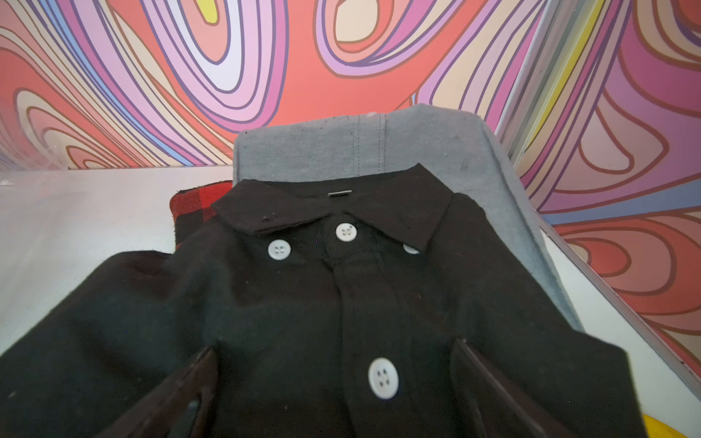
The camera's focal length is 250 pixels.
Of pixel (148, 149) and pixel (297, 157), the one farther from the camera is pixel (148, 149).
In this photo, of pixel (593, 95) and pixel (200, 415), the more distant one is pixel (593, 95).
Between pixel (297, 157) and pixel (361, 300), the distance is 15.9 centimetres.
